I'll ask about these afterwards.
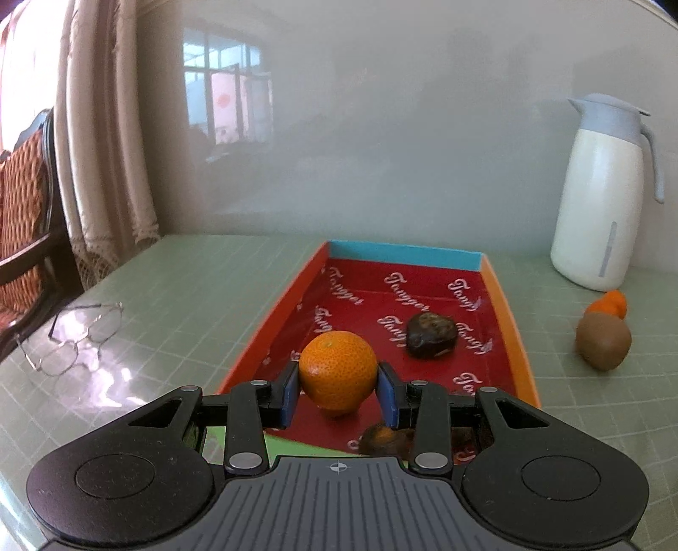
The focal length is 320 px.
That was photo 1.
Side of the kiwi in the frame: right.
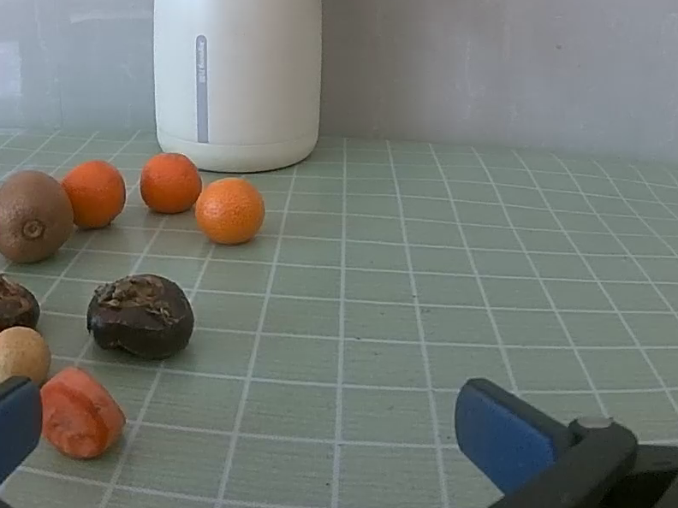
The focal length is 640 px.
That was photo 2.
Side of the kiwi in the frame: left.
